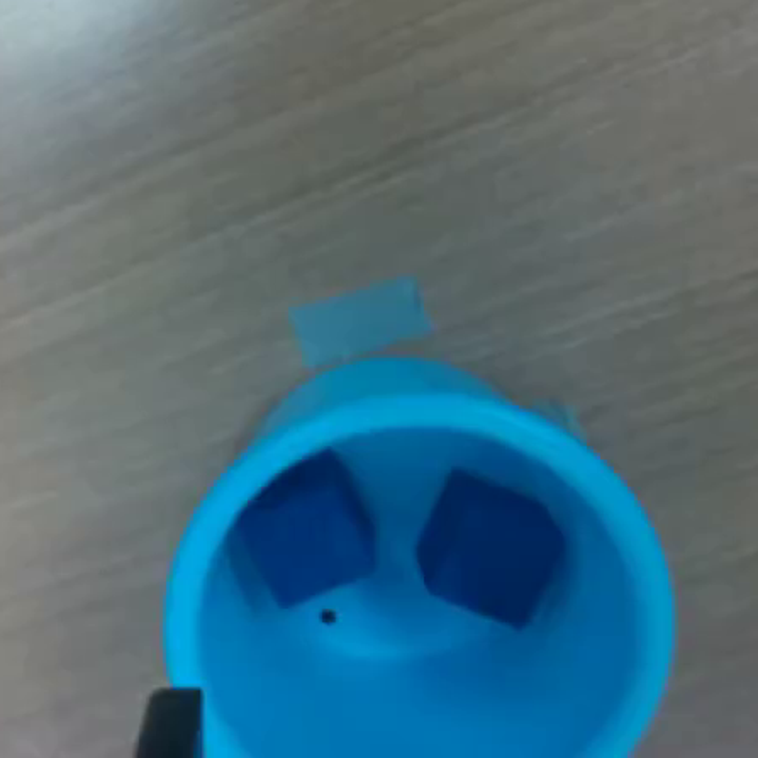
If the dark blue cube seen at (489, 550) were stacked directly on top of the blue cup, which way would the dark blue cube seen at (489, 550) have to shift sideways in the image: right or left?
Left
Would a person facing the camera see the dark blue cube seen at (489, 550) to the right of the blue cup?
No
